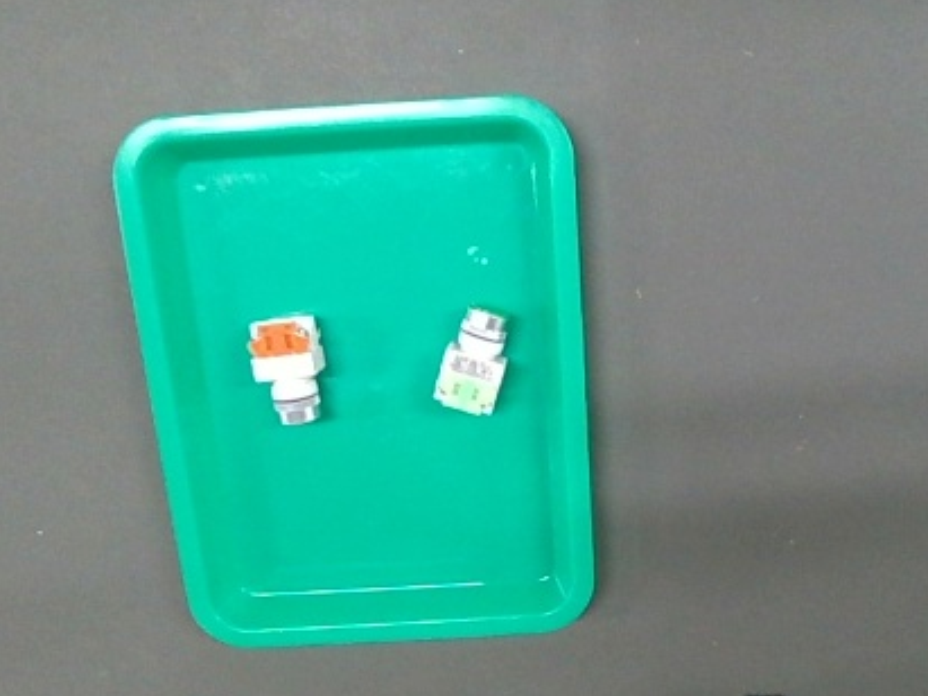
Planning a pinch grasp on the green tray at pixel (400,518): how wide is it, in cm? 26.2 cm
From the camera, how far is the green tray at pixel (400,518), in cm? 58.0 cm
